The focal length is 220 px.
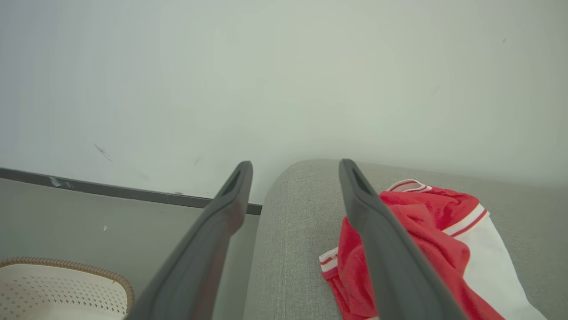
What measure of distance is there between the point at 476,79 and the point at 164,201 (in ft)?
2.668

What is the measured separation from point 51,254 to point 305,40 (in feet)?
2.482

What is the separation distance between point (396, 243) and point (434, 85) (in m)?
0.456

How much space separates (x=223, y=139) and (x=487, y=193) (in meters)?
0.516

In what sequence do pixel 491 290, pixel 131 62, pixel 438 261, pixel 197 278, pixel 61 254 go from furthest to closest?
pixel 61 254, pixel 131 62, pixel 491 290, pixel 438 261, pixel 197 278

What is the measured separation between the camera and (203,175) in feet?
1.950

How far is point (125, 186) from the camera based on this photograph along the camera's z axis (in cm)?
64.1

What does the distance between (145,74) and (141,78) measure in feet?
0.046

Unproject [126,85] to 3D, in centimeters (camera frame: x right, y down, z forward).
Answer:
(-32.8, -18.8, 44.5)

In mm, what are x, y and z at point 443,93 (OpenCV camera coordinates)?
(303, -157, 411)

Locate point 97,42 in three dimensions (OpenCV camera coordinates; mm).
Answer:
(-352, -251, 396)

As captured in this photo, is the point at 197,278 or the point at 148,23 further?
the point at 148,23

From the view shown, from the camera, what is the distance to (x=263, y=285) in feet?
0.828

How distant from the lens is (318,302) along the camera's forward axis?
0.669ft

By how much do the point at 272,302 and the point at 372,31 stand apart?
424 mm

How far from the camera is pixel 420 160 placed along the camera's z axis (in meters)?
0.511

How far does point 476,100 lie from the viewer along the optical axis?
412 millimetres

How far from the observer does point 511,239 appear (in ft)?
0.854

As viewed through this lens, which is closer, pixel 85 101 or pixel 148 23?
pixel 148 23

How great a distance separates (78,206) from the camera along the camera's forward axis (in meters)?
0.621

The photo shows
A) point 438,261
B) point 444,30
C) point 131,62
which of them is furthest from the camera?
point 131,62

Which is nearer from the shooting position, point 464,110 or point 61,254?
point 464,110

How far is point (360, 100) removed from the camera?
43.4 centimetres
